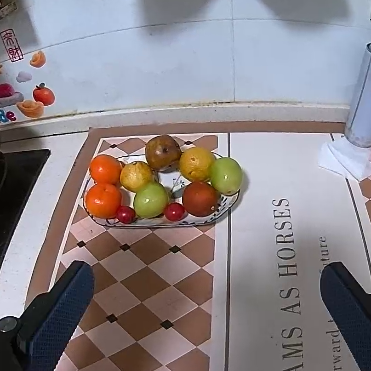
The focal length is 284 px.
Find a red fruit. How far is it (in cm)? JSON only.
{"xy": [201, 198], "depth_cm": 41.6}
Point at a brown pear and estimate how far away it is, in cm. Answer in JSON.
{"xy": [164, 153], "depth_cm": 45.8}
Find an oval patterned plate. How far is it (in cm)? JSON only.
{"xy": [228, 205], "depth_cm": 44.0}
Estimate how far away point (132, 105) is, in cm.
59.2
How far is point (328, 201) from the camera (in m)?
0.458
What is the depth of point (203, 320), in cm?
35.2
